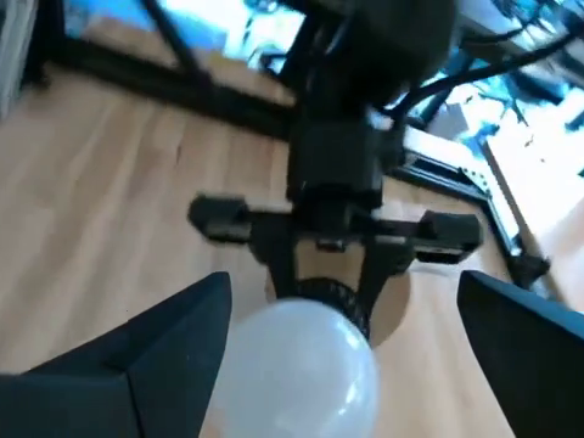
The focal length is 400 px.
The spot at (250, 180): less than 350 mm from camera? No.
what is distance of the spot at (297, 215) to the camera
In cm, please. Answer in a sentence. From where the picture was taken, the spot at (297, 215) is about 25.2 cm away.
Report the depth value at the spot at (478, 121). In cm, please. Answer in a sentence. The camera sees the spot at (478, 121) at a depth of 299.1 cm.
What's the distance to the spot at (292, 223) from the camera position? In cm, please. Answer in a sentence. The spot at (292, 223) is at a depth of 24.9 cm.
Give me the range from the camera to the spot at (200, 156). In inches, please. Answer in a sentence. From where the picture was taken, the spot at (200, 156) is about 20.6 in away.
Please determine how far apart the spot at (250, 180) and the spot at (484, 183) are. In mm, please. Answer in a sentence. The real-world distance between the spot at (250, 180) and the spot at (484, 183) is approximately 474 mm.
